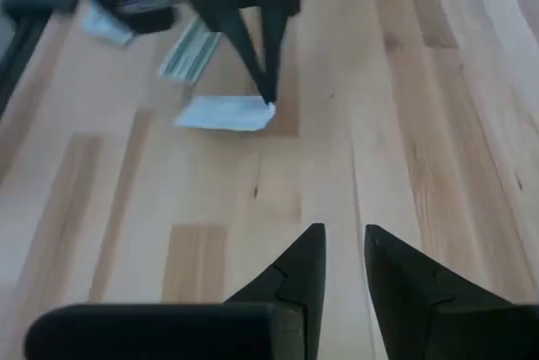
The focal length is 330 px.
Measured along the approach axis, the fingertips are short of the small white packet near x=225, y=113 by 17 centimetres.
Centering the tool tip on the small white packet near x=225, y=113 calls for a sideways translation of 9 centimetres left.
